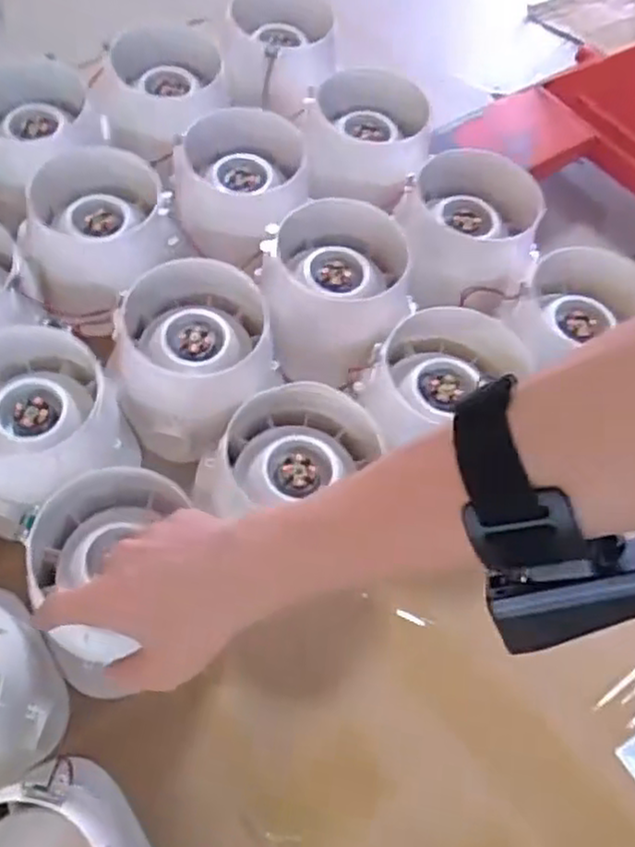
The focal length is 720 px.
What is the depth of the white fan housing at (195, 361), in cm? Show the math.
Edges: (193, 257), (193, 463)
True size ≈ 16.9 cm
Apparent size = 463 - 257 = 206 px
Depth = focal length · true size / apparent size = 720 · 16.9 / 206 = 59.1 cm
